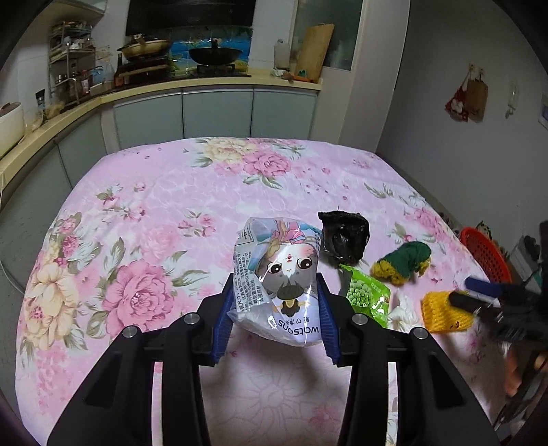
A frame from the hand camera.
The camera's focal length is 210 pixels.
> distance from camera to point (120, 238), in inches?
7.5 in
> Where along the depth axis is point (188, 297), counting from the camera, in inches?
6.4 in
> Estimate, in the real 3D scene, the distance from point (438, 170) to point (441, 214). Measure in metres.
0.471 m
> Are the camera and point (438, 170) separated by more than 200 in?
No
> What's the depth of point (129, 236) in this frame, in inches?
7.6 in
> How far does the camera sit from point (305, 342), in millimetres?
86 mm
